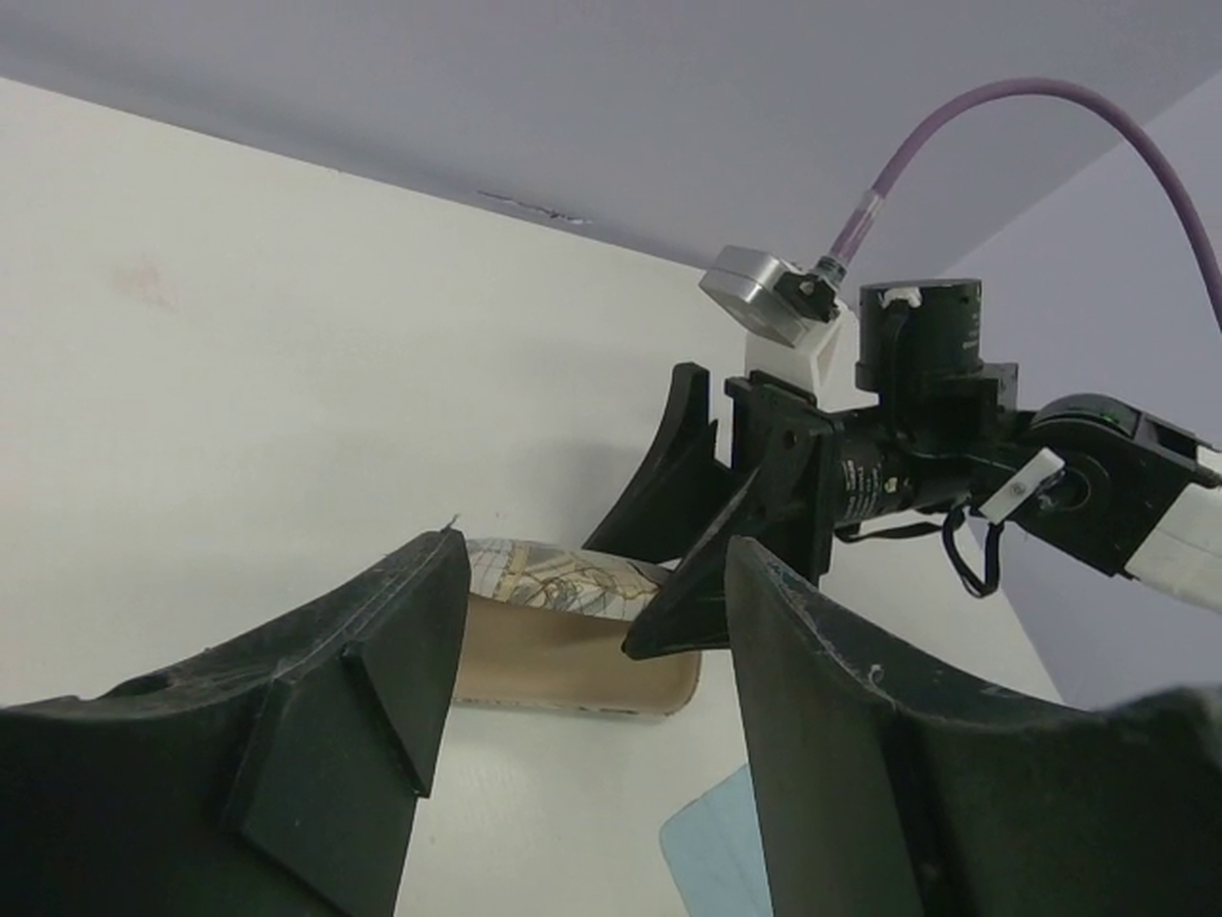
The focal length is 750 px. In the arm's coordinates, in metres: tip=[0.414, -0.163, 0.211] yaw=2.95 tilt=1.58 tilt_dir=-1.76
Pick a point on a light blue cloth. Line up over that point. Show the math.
Light blue cloth: at (711, 841)
Going straight down, the gripper lands at: (281, 787)
Gap right in the picture ≈ 0.216 m
Gap up in the picture ≈ 0.012 m, ignoring height (the point only appears below the landing spot because of the viewpoint)
Picture right, in the arm's axes = (cos(yaw), sin(yaw)) = (cos(2.95), sin(2.95)) = (-0.982, 0.190)
Picture up, in the arm's axes = (-sin(yaw), cos(yaw)) = (-0.190, -0.982)
Move = gap right × picture right + gap up × picture up = 0.216 × (-0.982, 0.190) + 0.012 × (-0.190, -0.982) = (-0.214, 0.029) m
Goal = tip + move = (0.414, -0.163) + (-0.214, 0.029) = (0.200, -0.134) m
Length of the move = √((-0.214)² + 0.029²) = 0.216 m
Lined up already (within 0.02 m)? 0.216 ≥ 0.02, so no
